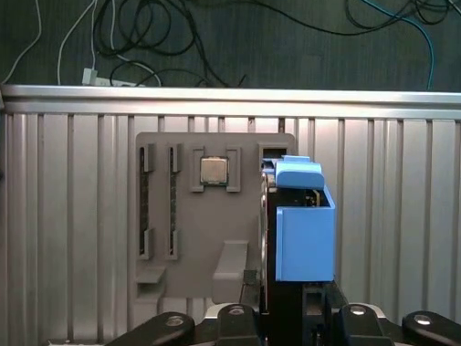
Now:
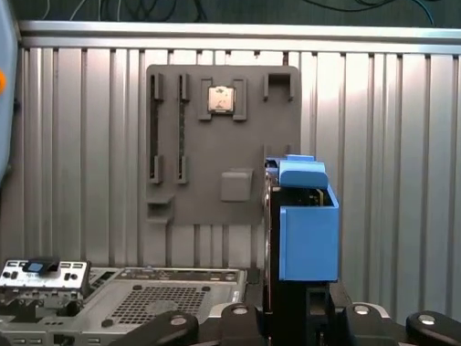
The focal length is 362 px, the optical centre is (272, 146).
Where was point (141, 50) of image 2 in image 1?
[130, 116]
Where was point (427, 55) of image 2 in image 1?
[429, 120]
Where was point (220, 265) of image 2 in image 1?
hidden
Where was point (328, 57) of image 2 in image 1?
[325, 124]
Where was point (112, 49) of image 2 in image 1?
[100, 115]
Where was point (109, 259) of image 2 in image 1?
[97, 335]
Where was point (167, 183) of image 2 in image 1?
[158, 258]
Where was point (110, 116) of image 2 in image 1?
[97, 185]
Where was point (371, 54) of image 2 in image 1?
[371, 119]
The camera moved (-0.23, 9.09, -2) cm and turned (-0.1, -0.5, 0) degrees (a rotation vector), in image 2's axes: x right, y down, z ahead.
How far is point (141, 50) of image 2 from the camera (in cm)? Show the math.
Match in image 1: (130, 116)
Lens distortion: small
With the camera's turn undone = (130, 116) rotated by (0.1, 0.5, 0) degrees = (134, 115)
Parallax in y = 115 - 50 = 65 px
Pixels from centre = 115 - 146 = -31 px
Depth = (focal length × move down - pixels from centre × move ahead) / parallax = (362 × 9.09 - (-31) × (-2)) / 65 = (3290.58 - 62) / 65 = 3228.58 / 65 = 49.7 cm
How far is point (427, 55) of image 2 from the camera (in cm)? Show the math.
Match in image 1: (429, 120)
Lens distortion: small
With the camera's turn undone = (429, 120) rotated by (0.1, 0.5, 0) degrees = (433, 119)
Parallax in y = 119 - 55 = 64 px
Pixels from centre = 119 - 146 = -27 px
Depth = (focal length × move down - pixels from centre × move ahead) / parallax = (362 × 9.09 - (-27) × (-2)) / 64 = (3290.58 - 54) / 64 = 3236.58 / 64 = 50.6 cm
